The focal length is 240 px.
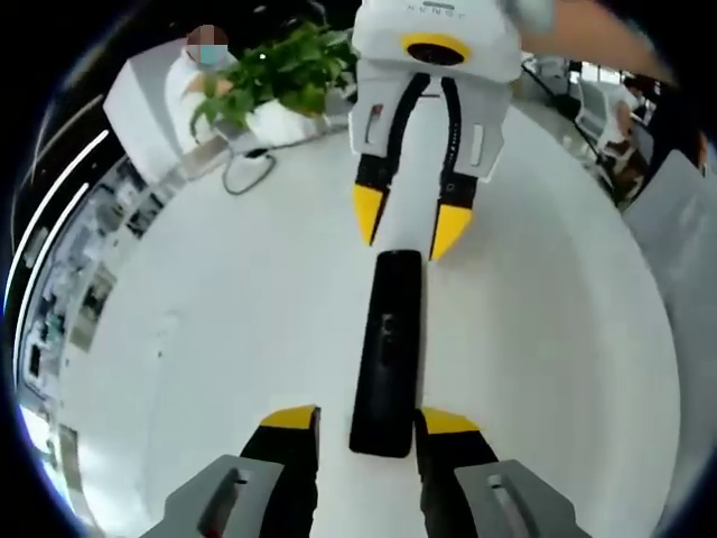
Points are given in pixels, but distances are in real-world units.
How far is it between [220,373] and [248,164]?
20.15 inches

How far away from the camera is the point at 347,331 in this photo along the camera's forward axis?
0.595 ft

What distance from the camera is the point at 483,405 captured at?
0.428 ft

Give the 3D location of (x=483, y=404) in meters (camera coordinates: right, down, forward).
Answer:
(0.074, 0.075, 0.131)

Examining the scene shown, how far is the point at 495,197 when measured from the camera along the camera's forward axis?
22.5cm

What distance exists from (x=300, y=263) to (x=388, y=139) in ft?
0.491

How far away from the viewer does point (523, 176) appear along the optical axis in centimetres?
23.8

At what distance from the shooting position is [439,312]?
6.82 inches

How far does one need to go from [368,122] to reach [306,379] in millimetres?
183

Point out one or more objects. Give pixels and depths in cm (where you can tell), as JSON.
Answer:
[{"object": "remote", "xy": [389, 351], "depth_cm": 15.4}, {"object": "white counter", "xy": [213, 336], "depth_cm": 20.9}, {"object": "potted plant", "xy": [280, 73]}]

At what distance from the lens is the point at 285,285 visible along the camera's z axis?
0.726 feet

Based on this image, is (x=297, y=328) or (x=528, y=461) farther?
(x=297, y=328)

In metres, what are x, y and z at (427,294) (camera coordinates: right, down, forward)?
(0.044, 0.004, 0.184)

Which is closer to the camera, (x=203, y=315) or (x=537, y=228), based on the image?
(x=537, y=228)

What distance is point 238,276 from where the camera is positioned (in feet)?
0.812

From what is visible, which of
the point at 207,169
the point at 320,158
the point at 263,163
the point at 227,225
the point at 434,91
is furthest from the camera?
the point at 207,169

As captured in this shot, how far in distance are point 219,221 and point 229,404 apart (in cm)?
31.5

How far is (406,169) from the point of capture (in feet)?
0.940
